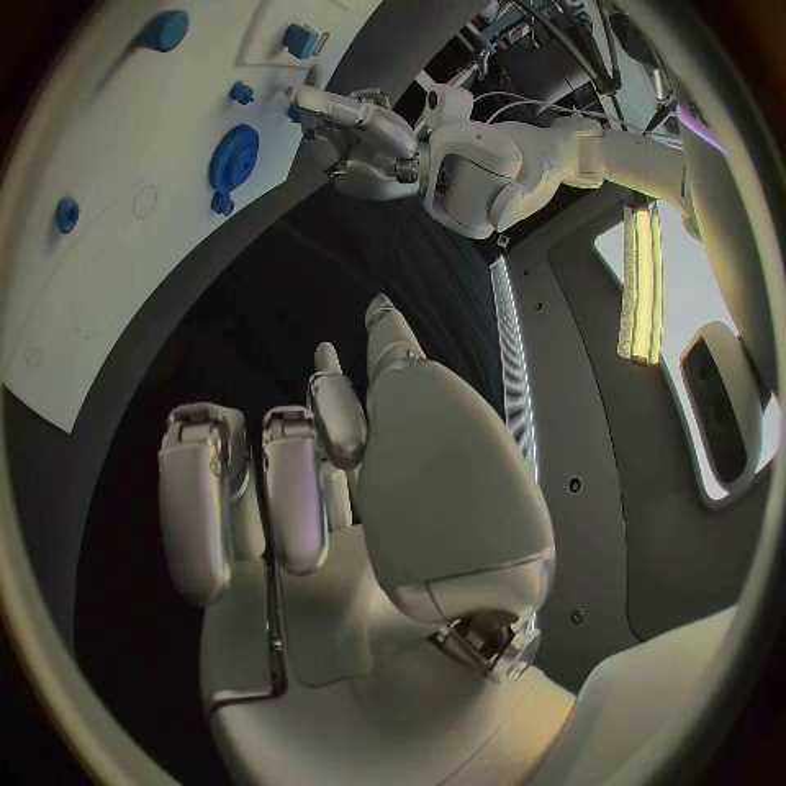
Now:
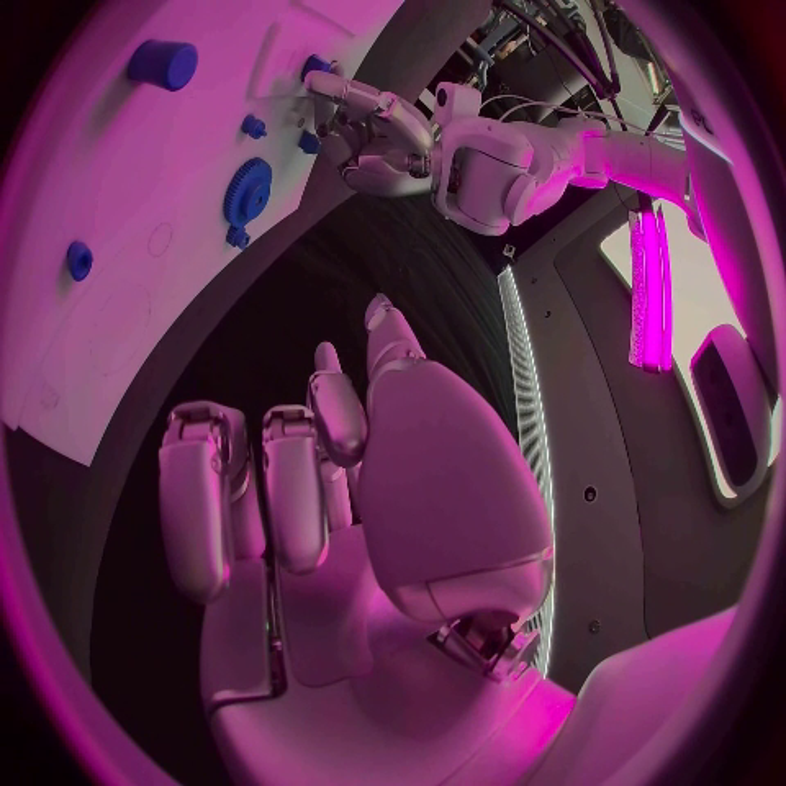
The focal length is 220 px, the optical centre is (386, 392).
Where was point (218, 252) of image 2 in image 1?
[202, 219]
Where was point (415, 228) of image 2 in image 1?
[408, 212]
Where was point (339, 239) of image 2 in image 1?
[330, 219]
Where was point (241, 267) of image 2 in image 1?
[226, 237]
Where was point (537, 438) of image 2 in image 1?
[524, 428]
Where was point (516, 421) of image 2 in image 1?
[504, 410]
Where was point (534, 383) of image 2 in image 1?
[523, 374]
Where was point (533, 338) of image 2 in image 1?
[523, 330]
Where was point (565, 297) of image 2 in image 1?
[557, 290]
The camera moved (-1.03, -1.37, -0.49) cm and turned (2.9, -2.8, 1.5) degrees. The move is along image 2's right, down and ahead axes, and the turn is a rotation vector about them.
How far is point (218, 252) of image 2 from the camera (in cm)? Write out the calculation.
Match in image 1: (202, 219)
Lens distortion: too large to triangulate
Depth by eye ~ 18.2 cm
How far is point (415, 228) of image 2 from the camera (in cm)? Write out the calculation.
Match in image 1: (408, 212)
Lens distortion: too large to triangulate
Depth by eye ~ 150.4 cm
